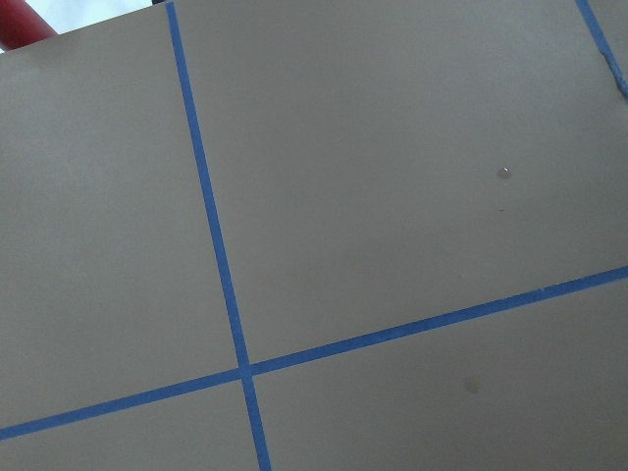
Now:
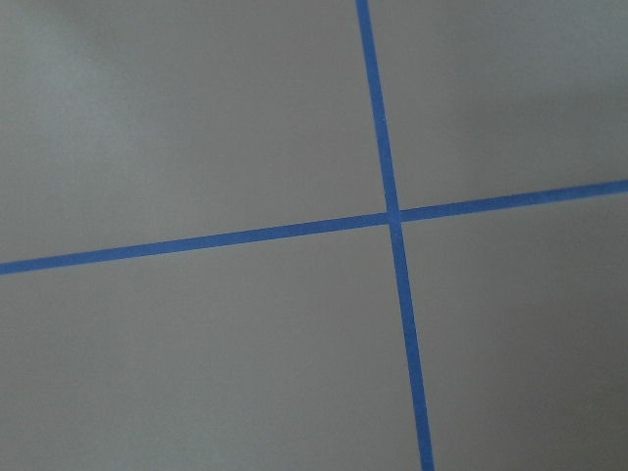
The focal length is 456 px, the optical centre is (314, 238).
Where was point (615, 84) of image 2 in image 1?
[429, 225]
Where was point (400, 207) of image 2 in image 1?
[251, 361]
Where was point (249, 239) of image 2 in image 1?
[114, 409]
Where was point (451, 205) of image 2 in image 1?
[296, 354]
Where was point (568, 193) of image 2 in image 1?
[400, 331]
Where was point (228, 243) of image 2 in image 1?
[94, 416]
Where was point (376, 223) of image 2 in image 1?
[229, 379]
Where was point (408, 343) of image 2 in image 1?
out of view
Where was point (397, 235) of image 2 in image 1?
[250, 390]
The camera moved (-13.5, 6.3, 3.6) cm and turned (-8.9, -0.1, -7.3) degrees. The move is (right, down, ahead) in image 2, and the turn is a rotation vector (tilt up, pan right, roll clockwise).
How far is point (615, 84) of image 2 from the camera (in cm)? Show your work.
Match in image 1: (429, 225)
Lens distortion: small
With the camera's turn undone = (429, 225) rotated by (8.9, 0.1, 7.3) degrees = (437, 169)
Shift in x = 437 - 615 = -178 px
Pixels from centre = 437 - 314 = 123 px
Depth = (focal length · move right - pixels from centre · move ahead) / shift = (456 · (-13.5) - 123 · 3.6) / (-178) = (-6156 - 442.8) / (-178) = -6598.8 / (-178) = 37.1 cm
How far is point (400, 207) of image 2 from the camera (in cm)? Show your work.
Match in image 1: (251, 361)
Lens distortion: small
With the camera's turn undone = (251, 361) rotated by (8.9, 0.1, 7.3) degrees = (243, 279)
Shift in x = 243 - 400 = -157 px
Pixels from centre = 243 - 314 = -71 px
Depth = (focal length · move right - pixels from centre · move ahead) / shift = (456 · (-13.5) - (-71) · 3.6) / (-157) = (-6156 - (-255.6)) / (-157) = -5900.4 / (-157) = 37.6 cm
